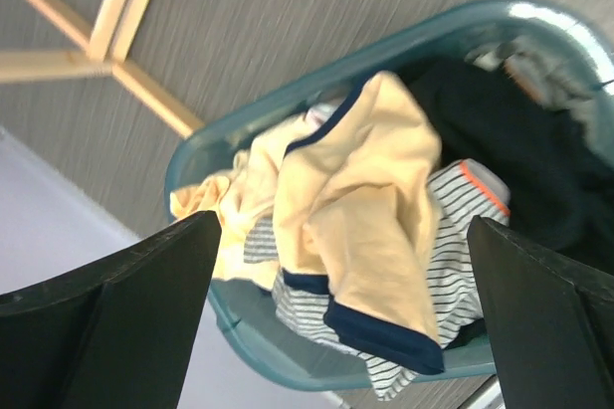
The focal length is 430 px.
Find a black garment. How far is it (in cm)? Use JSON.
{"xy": [496, 127], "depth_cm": 24.8}
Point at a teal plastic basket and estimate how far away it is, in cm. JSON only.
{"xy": [300, 364], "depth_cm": 38.9}
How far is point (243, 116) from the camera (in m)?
0.338
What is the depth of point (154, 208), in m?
0.505
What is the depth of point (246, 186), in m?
0.367
